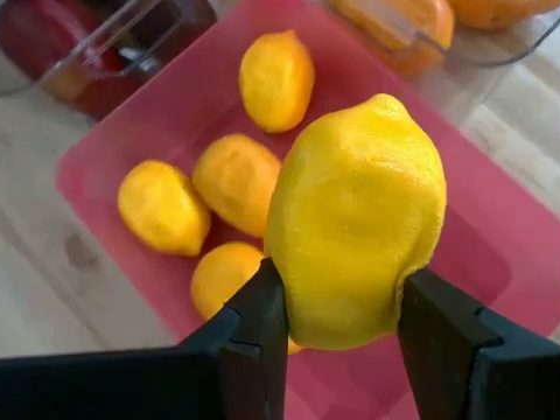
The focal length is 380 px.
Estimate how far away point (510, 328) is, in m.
0.066
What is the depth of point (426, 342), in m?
0.078
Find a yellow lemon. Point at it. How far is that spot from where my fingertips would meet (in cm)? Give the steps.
Where the fingertips would meet: pixel (355, 276), depth ≈ 10.9 cm
Yellow lemon: pixel (355, 222), depth ≈ 9.0 cm
Ahead = object depth - fingertip depth = 9.0 - 10.9 = -1.9 cm
Right of the fingertips ≈ -0.2 cm
Down from the fingertips ≈ -1.6 cm
Distance = √(ahead² + right² + down²) = √((-1.9)² + (-0.2)² + (-1.6)²) = 2.5 cm
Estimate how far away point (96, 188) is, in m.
0.237
